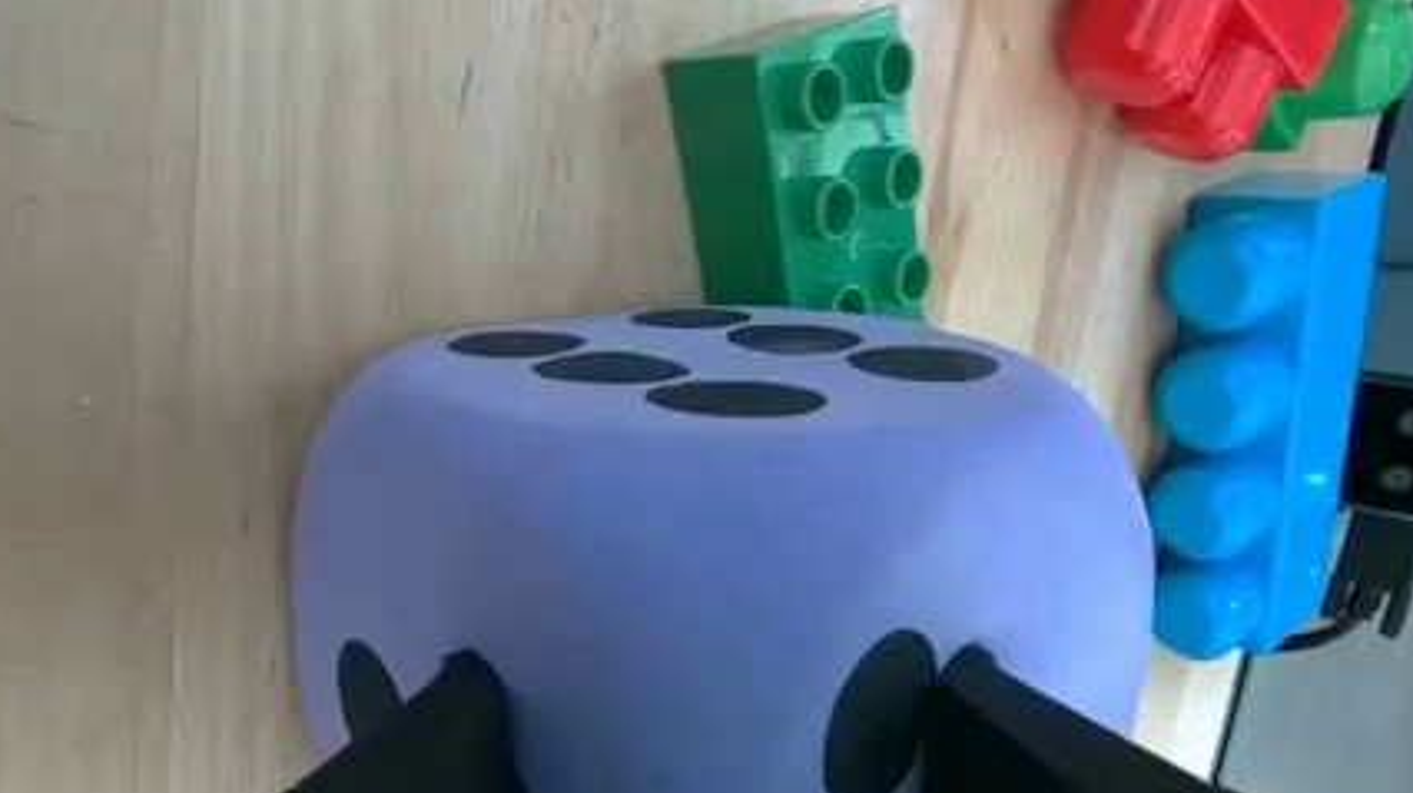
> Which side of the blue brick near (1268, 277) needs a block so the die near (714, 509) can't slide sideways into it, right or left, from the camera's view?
left
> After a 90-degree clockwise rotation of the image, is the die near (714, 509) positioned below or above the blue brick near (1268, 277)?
above
